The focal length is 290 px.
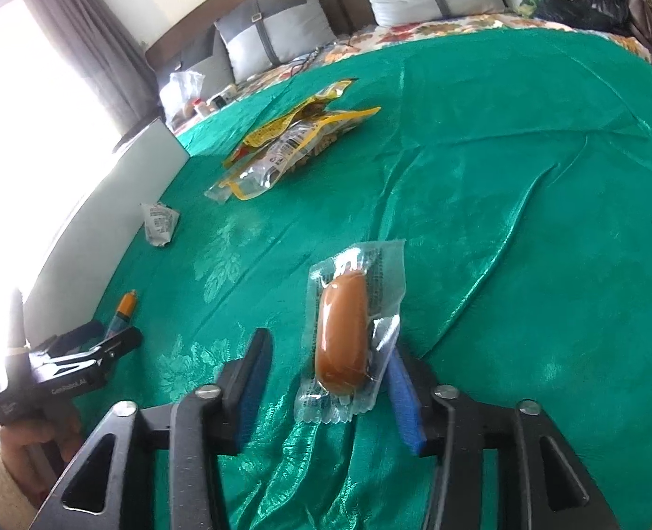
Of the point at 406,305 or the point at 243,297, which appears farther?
the point at 243,297

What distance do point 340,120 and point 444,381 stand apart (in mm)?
217

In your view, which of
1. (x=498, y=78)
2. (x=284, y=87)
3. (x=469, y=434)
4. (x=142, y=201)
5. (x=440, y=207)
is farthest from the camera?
(x=284, y=87)

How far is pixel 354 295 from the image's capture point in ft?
0.38

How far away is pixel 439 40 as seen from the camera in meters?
0.36

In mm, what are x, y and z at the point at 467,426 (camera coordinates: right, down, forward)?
(37, 42, 60)

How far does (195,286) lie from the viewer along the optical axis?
0.22 metres

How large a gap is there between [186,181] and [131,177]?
93 millimetres

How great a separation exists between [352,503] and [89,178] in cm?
213.4

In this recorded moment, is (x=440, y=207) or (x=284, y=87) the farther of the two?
(x=284, y=87)

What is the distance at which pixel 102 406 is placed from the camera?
0.611ft

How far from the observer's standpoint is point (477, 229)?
0.14 meters

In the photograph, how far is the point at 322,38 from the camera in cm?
97.3

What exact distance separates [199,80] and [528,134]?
1545 millimetres

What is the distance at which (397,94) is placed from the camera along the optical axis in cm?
27.1

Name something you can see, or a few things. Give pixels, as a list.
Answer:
- clear packet (349,330)

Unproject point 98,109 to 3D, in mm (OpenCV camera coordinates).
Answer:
(-1497, -1023, 1263)

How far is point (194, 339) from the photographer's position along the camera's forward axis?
7.23 inches
